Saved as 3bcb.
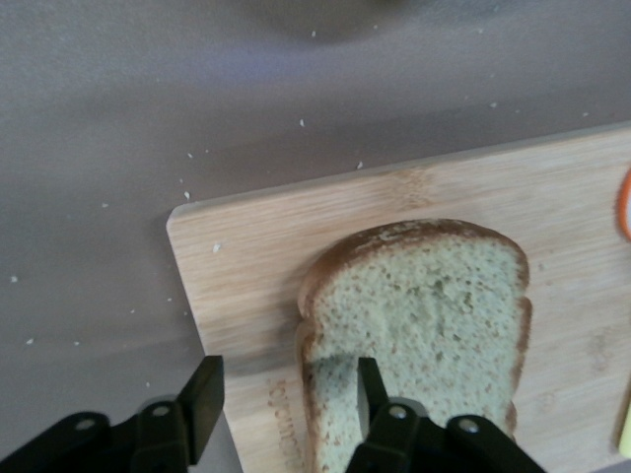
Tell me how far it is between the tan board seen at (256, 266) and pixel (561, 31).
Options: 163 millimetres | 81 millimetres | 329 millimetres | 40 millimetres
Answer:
163 millimetres
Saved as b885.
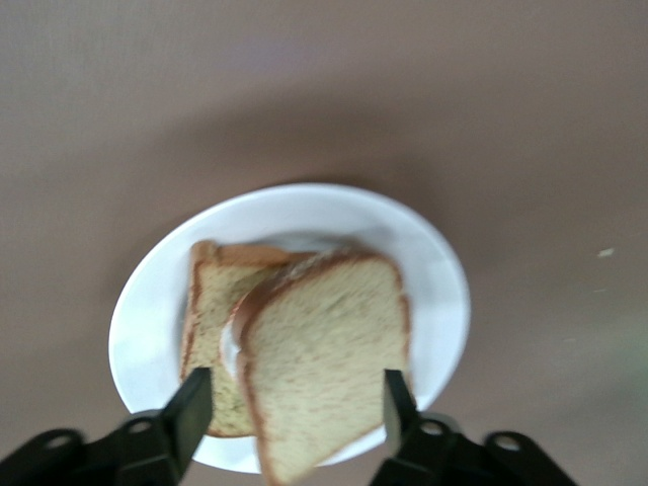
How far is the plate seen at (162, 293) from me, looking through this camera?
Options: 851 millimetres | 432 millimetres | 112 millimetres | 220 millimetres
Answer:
220 millimetres
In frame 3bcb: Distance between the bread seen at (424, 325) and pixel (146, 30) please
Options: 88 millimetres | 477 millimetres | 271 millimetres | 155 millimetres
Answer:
155 millimetres
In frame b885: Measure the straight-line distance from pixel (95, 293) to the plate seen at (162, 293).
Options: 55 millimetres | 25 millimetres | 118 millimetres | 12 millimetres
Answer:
55 millimetres
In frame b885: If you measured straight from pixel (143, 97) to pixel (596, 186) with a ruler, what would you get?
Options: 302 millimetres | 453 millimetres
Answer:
302 millimetres
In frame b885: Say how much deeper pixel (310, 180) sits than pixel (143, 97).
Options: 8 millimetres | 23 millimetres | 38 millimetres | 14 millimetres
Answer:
38 millimetres
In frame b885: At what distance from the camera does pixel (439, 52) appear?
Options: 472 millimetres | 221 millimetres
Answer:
221 millimetres
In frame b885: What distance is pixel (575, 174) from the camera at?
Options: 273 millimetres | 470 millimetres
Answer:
273 millimetres
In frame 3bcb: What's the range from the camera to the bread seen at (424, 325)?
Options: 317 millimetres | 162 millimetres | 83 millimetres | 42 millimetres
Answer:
162 millimetres
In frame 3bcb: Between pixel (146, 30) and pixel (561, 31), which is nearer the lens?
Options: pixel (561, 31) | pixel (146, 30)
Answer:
pixel (146, 30)
